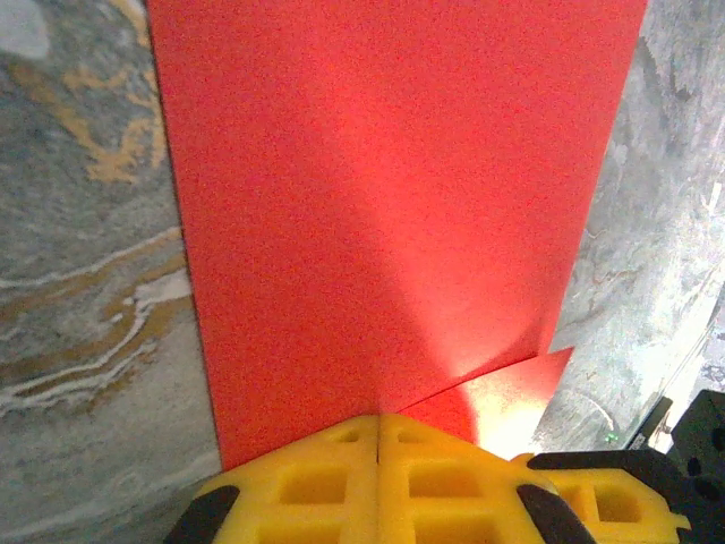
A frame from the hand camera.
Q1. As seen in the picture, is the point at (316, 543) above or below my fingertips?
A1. Below

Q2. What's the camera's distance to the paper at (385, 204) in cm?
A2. 7.4 cm

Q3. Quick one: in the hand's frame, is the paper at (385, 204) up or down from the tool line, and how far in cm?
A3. Up 5.0 cm

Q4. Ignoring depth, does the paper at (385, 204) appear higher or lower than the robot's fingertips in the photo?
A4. Higher

